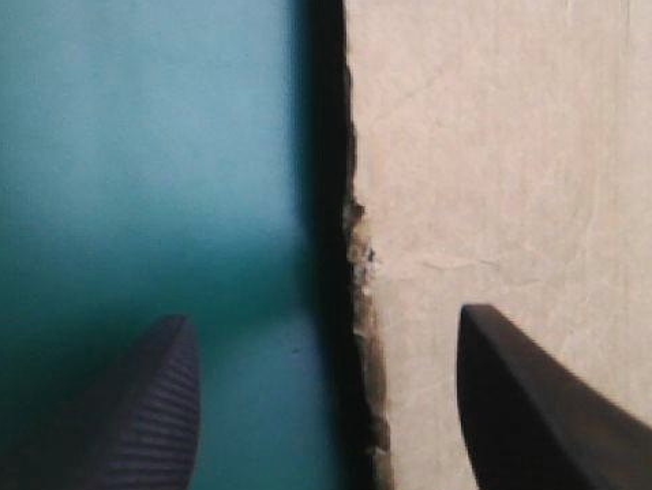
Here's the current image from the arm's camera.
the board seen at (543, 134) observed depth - 0.17 meters.
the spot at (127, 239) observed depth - 0.13 meters.
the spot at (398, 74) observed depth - 0.15 meters.
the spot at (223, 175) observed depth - 0.14 meters.
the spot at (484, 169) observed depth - 0.17 meters.
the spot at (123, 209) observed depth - 0.13 meters.
